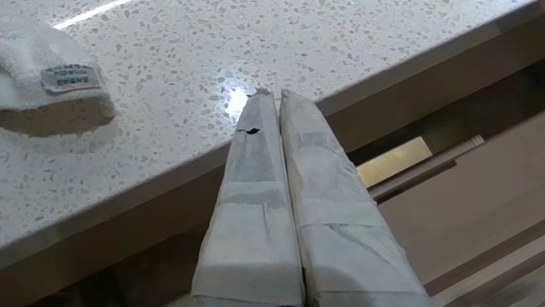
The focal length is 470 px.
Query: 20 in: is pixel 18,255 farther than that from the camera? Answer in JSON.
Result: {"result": false}
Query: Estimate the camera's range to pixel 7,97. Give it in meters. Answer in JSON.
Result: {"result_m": 0.227}
